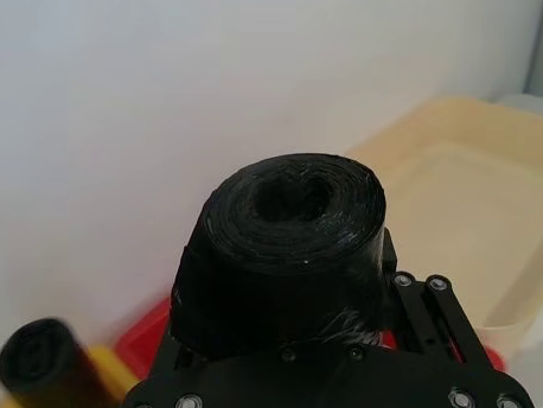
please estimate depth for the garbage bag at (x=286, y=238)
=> 0.119 metres
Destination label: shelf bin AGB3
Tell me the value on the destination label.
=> Bin AGB3
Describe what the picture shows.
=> A black gripper is in front of a pale wall with a roll of thin black plastic, with another dark roll, a cream-coloured tub and some red and yellow items in the blurry background.
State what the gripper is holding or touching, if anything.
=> It appears to be holding a roll of black plastic, probably bags.
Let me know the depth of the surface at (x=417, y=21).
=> 0.558 metres
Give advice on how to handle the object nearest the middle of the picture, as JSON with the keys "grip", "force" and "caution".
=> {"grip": "hold it around its sides", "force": "gentle but firm", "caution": "keep the loose outer layer from unwinding or tearing"}
